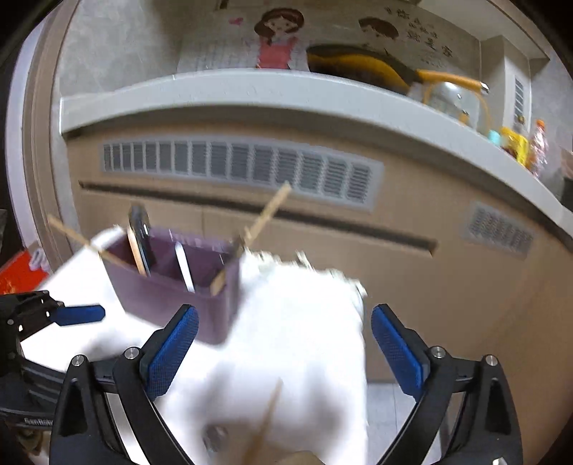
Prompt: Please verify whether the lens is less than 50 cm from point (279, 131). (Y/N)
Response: Y.

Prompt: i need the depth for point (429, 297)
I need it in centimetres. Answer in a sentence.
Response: In camera coordinates, point (429, 297) has a depth of 39.4 cm.

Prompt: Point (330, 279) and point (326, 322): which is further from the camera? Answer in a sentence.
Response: Given point (330, 279) and point (326, 322), the farther one from the lens is point (330, 279).

